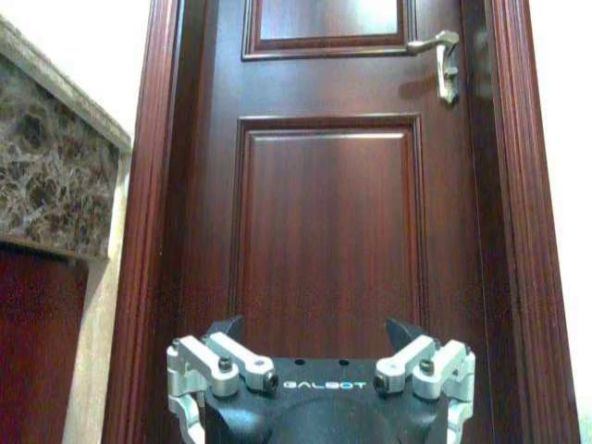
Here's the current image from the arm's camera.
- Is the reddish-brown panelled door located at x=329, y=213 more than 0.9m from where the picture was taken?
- no
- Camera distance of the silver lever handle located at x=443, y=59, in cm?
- Measured from the camera, the silver lever handle located at x=443, y=59 is 73.3cm away.
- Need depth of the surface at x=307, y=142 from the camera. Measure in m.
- The distance from the camera to the surface at x=307, y=142 is 0.742m.
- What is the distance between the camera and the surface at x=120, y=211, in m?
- The estimated depth of the surface at x=120, y=211 from the camera is 0.626m.
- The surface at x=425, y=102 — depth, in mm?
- The distance between the lens and the surface at x=425, y=102 is 736mm.
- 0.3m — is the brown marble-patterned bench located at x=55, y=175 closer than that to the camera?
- no
